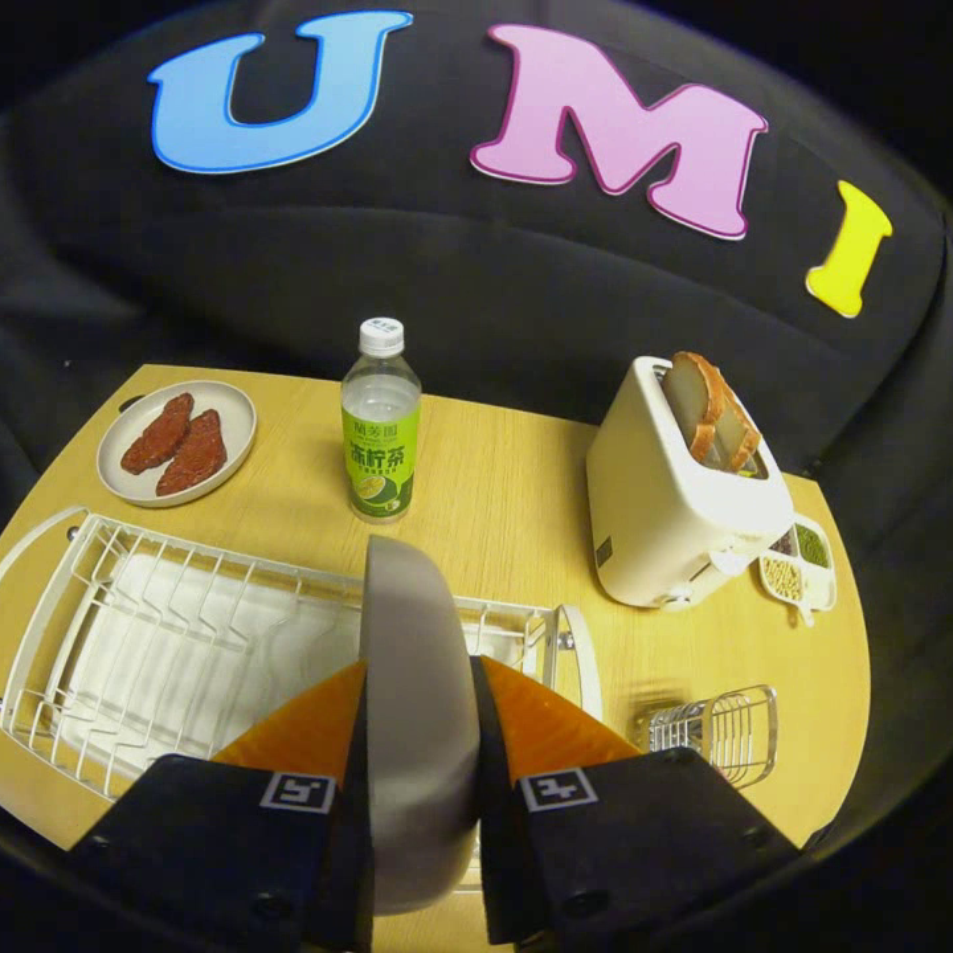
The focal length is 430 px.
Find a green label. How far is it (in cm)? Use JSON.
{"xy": [380, 434], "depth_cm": 29.6}
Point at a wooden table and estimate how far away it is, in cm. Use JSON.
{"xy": [497, 503], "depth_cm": 42.4}
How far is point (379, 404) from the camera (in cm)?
28.6
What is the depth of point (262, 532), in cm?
36.9
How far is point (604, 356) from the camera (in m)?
0.52
